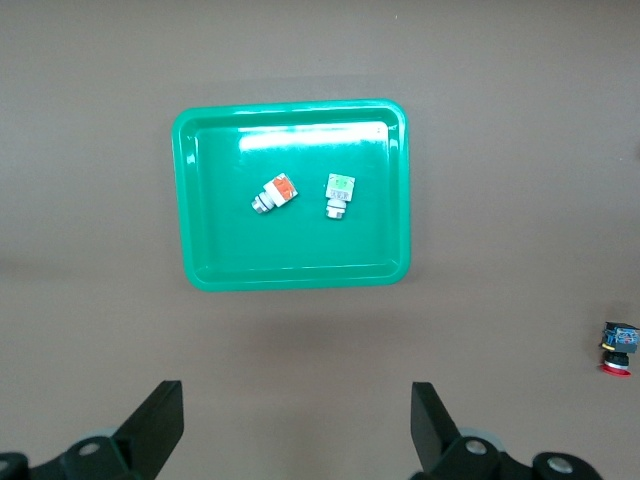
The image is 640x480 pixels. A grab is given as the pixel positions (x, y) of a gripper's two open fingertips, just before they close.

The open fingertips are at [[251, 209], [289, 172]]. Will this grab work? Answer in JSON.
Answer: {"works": true}

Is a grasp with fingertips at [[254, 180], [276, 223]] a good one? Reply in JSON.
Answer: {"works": true}

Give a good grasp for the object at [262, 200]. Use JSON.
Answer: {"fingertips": [[262, 179], [286, 211]]}

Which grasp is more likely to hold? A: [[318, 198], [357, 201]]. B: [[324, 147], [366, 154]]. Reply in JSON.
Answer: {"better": "A", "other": "misses"}

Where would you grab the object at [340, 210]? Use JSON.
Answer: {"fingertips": [[318, 193], [357, 200]]}

